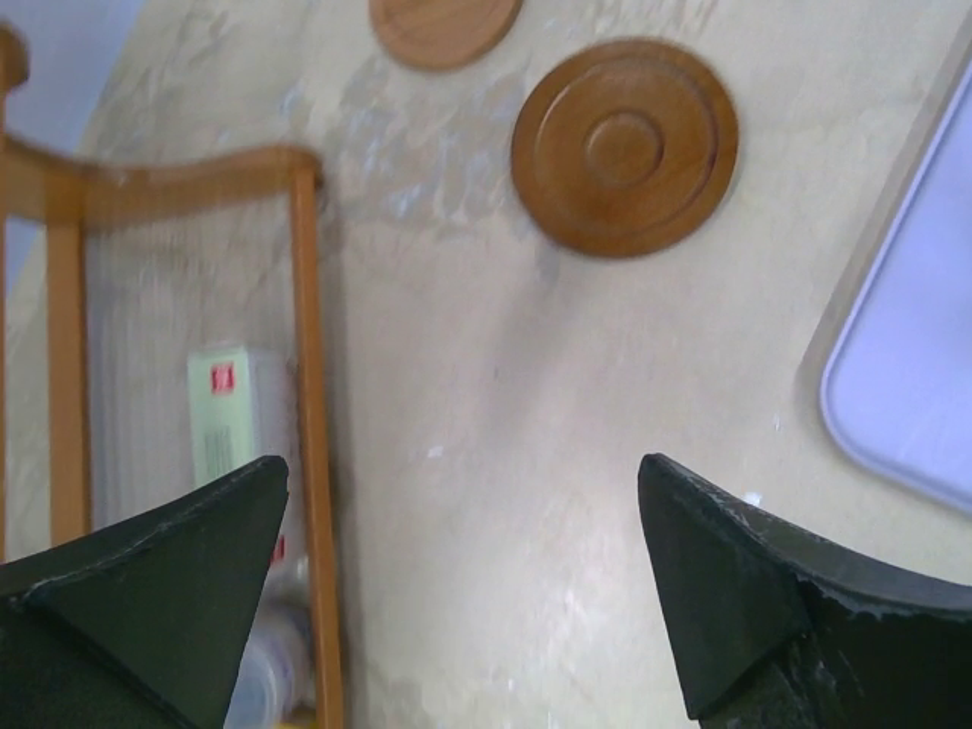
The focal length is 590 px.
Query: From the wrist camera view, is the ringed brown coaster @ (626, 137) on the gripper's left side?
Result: No
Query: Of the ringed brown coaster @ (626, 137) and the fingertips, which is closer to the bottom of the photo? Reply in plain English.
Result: The fingertips are closer to the bottom edge than the ringed brown coaster @ (626, 137).
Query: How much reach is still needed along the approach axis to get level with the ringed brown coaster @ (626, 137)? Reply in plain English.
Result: The ringed brown coaster @ (626, 137) is 198 mm ahead.
